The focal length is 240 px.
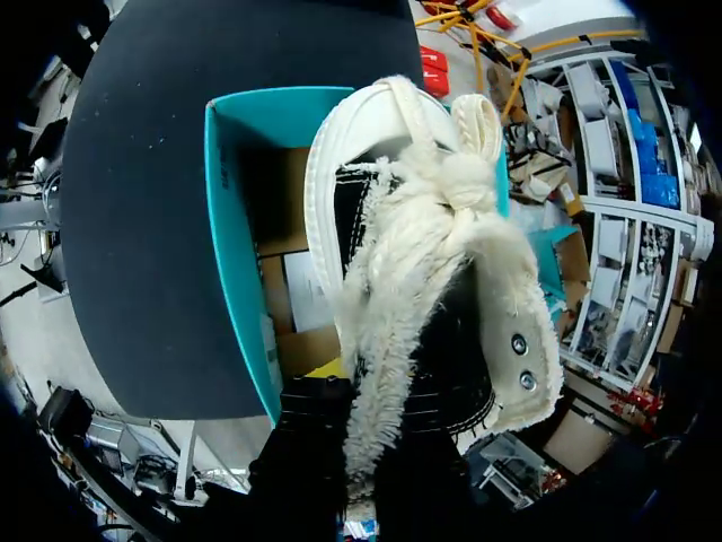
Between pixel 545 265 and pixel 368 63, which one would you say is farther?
pixel 545 265

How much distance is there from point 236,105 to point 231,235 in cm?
10.5

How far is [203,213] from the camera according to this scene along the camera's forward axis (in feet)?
0.821

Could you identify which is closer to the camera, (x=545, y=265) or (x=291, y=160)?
(x=291, y=160)

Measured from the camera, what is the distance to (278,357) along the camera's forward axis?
1.029ft

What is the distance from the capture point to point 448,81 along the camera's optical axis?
1053 mm

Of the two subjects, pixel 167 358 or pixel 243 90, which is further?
pixel 167 358

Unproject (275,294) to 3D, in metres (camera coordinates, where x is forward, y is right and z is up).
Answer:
(0.307, -0.118, -0.034)

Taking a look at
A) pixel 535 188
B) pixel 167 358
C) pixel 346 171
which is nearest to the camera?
pixel 346 171

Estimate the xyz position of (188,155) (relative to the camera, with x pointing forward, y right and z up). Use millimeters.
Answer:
(222, -225, 147)

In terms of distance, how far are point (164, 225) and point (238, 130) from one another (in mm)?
172

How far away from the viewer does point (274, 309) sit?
0.311m

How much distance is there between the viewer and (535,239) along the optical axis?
44.49 inches

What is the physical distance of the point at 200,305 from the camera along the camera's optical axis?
271 mm

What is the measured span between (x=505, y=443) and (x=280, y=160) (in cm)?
318.1

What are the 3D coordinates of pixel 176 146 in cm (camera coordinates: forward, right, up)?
(21.1, -24.5, 16.1)

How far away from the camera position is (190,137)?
0.216 m

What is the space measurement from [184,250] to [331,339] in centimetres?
24.9

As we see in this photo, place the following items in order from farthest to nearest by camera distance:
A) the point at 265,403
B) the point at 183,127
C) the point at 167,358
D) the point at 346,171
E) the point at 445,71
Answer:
1. the point at 445,71
2. the point at 167,358
3. the point at 183,127
4. the point at 265,403
5. the point at 346,171

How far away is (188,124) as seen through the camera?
0.210 meters

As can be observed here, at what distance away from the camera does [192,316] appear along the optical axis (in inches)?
10.56

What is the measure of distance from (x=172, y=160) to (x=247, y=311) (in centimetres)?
23.1

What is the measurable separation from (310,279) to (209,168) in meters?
0.217
